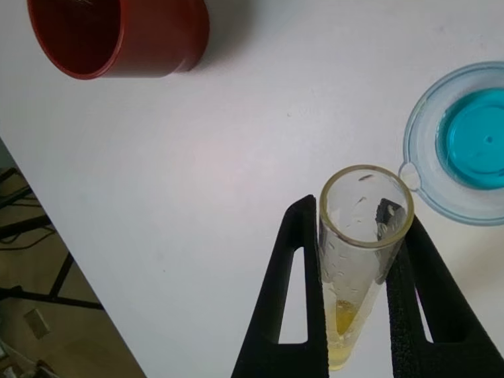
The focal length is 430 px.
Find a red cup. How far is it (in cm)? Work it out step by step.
Location: (149, 46)
Endpoints: (36, 35), (208, 35)
Apparent size = 208 − 36 = 172 px
True size ≈ 11.2 cm
Distance = focal length × true size / apparent size = 430 × 11.2 / 172 = 28.0 cm
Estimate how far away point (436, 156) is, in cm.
27.4
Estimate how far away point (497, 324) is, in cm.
29.8
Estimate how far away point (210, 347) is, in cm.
42.0
